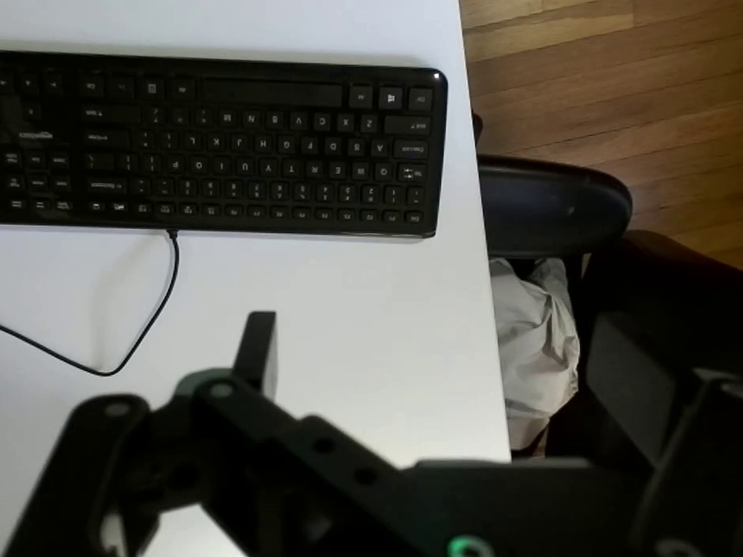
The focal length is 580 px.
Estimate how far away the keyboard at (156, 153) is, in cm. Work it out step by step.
Physical size ≈ 13.6 cm
Edge pixels: (153, 227), (160, 58)
Size in pixels = √((160 − 153)² + (227 − 58)²) = 169 px
Distance = focal length × physical size ÷ size in pixels = 580 × 13.6 ÷ 169 = 46.7 cm
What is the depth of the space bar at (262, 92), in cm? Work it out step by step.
Physical size ≈ 11.1 cm
Edge pixels: (202, 90), (342, 95)
Size in pixels = √((342 − 202)² + (95 − 90)²) = 140 px
Distance = focal length × physical size ÷ size in pixels = 580 × 11.1 ÷ 140 = 46.0 cm
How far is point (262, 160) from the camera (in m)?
0.476
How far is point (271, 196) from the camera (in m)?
0.485
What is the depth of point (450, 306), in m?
0.541
